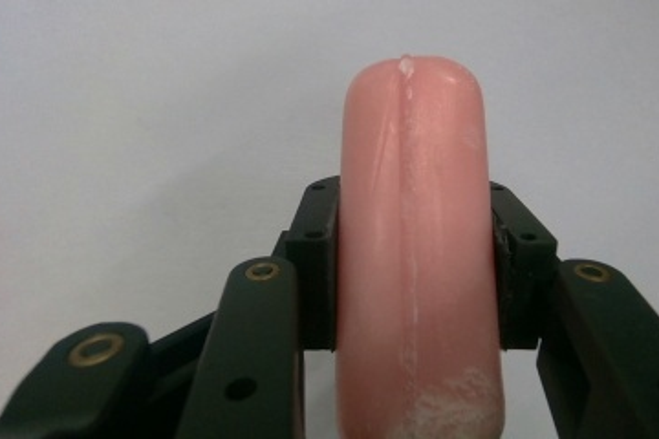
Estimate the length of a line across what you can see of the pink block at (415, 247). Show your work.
True span: about 3.2 cm
Opposite edges: (339, 247), (491, 247)
Apparent span = 491 - 339 = 152 px
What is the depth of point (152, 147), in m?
0.171
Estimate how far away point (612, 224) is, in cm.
18.7
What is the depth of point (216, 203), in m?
0.166
